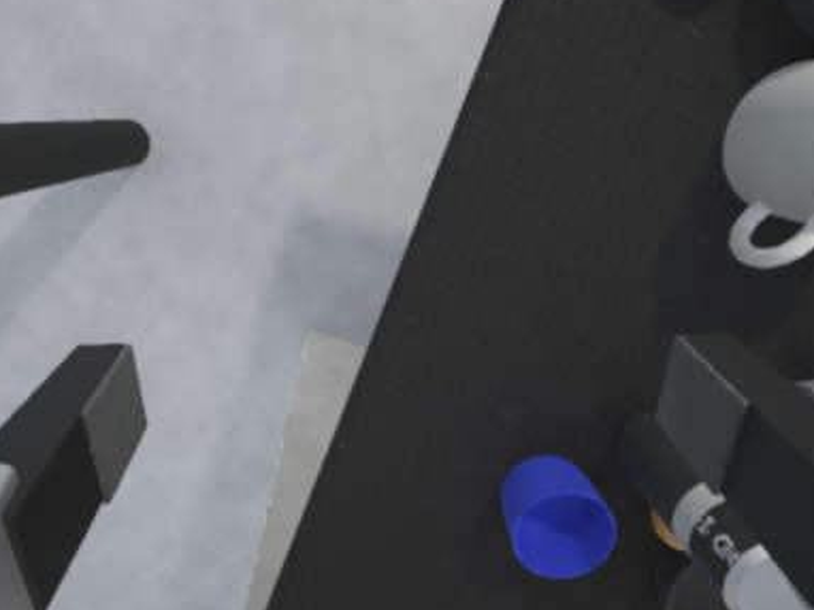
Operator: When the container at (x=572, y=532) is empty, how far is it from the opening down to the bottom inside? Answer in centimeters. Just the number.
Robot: 4.2
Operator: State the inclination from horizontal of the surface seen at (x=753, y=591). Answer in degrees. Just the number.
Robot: 0
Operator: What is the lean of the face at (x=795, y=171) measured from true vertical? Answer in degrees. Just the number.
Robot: 1
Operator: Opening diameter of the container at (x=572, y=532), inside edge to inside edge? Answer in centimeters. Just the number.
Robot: 6.4
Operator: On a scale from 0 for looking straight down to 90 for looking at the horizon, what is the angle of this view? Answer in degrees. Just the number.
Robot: 19
